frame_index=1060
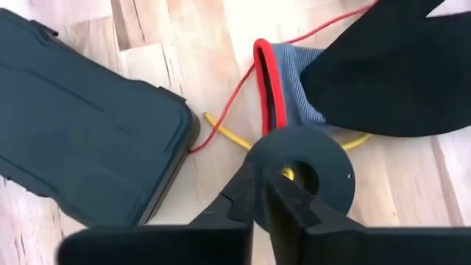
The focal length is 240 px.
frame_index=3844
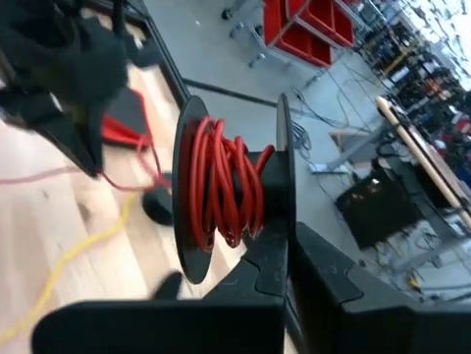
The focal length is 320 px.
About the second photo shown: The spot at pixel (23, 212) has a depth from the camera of 13 inches.
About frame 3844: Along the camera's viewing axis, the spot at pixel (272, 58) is 141 inches out.
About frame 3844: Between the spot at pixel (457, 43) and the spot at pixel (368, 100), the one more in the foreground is the spot at pixel (457, 43).
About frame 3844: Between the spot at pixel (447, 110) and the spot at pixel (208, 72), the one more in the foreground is the spot at pixel (208, 72).
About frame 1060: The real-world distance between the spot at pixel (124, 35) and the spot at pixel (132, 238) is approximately 8 inches.
